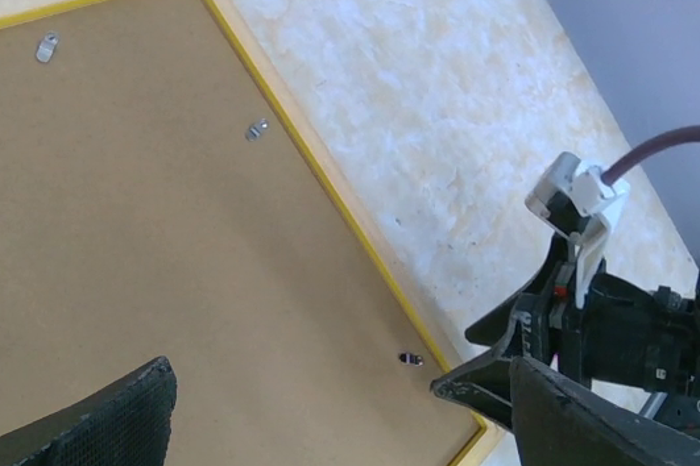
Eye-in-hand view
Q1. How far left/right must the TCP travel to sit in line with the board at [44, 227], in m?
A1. 0.176 metres left

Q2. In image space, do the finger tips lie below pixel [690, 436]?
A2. no

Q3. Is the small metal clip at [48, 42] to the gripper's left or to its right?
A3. left

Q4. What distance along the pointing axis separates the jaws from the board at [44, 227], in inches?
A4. about 6.5 inches

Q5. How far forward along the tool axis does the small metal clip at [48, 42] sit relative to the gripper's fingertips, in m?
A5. about 0.274 metres

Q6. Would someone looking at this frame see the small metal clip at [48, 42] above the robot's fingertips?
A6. yes

